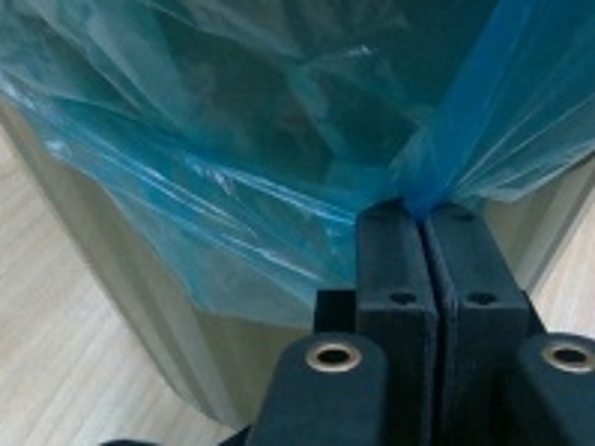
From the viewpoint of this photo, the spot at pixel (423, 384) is 7.8 centimeters away.
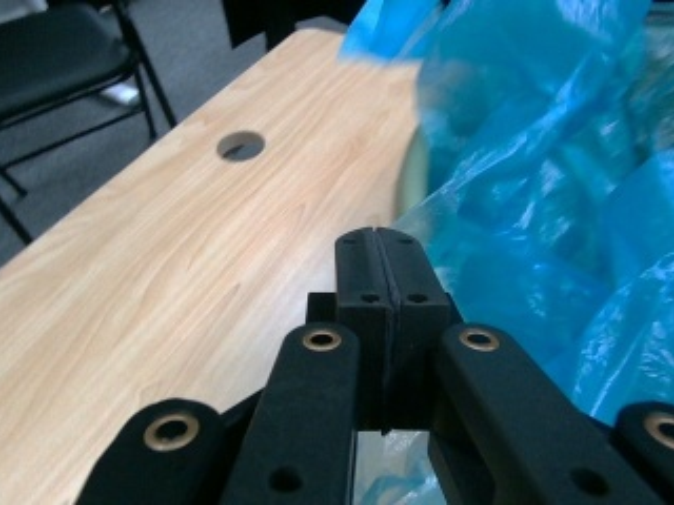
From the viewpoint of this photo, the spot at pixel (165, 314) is 34.7 centimeters away.
